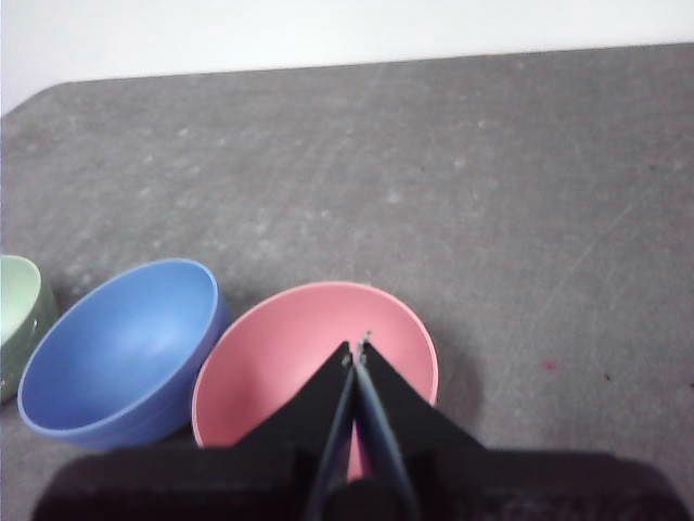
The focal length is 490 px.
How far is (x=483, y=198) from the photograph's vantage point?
49.2cm

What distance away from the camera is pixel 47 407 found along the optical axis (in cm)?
32.9

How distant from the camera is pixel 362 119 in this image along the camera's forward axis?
25.31 inches

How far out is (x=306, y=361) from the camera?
0.36 metres

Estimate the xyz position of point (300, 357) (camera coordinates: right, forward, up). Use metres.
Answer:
(-0.041, 0.362, -0.073)

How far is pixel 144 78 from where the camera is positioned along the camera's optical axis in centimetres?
87.1

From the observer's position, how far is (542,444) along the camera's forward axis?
0.32 metres

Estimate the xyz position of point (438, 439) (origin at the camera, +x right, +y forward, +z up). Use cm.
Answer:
(1.4, 8.3, -3.0)

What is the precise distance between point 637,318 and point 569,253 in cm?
7.8

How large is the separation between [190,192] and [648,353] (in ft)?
1.62

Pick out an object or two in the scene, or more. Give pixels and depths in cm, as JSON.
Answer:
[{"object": "red bowl", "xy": [294, 347], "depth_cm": 36.0}]

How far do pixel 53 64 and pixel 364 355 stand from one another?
3.420 feet

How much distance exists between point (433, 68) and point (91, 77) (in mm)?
638

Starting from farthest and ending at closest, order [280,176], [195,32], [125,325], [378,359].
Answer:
1. [195,32]
2. [280,176]
3. [125,325]
4. [378,359]

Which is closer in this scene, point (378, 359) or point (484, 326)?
point (378, 359)

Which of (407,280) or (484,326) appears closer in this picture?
(484,326)

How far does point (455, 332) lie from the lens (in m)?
0.39

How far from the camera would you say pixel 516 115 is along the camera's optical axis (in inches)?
23.12
